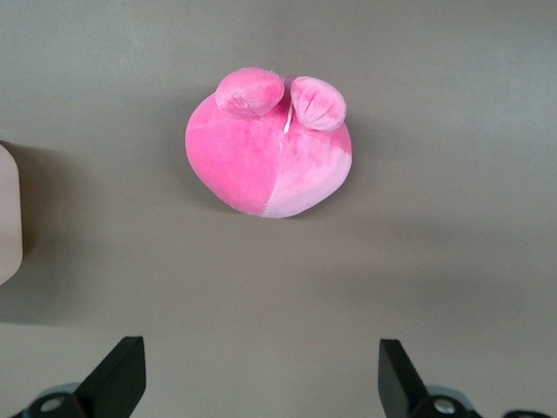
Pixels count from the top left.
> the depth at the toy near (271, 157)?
Around 14.8 inches.
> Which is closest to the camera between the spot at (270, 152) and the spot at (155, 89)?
The spot at (270, 152).
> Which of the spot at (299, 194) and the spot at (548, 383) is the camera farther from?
The spot at (548, 383).
